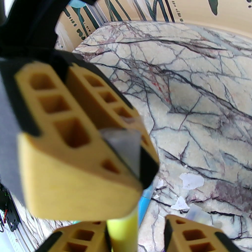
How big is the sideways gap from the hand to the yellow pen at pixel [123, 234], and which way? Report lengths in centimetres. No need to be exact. Roughly 1 cm left for the yellow pen at pixel [123, 234].
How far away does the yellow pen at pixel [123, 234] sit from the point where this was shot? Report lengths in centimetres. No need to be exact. I'd say 6 cm.
